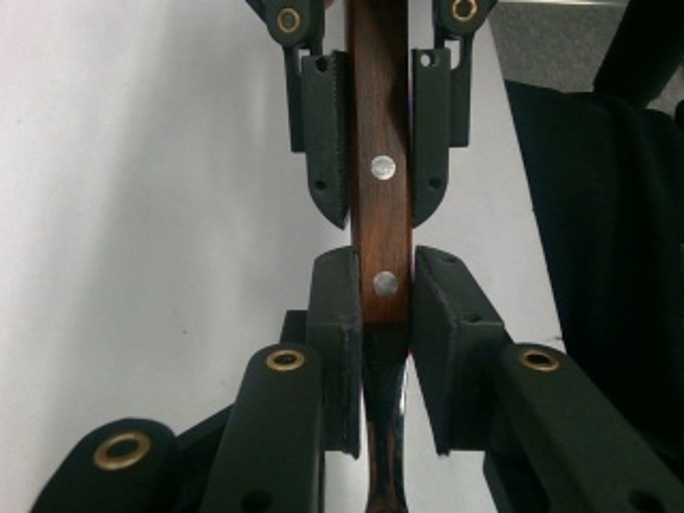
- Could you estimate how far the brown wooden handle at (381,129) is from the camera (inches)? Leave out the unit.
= 3.8
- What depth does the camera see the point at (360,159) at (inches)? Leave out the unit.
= 3.9
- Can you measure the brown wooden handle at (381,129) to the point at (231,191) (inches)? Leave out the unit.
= 3.9
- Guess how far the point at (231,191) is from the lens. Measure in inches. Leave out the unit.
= 7.1
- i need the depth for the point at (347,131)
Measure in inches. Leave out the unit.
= 4.0
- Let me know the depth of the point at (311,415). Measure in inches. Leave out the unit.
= 2.4
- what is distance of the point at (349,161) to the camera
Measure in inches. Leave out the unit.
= 4.2
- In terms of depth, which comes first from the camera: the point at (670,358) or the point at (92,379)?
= point at (92,379)
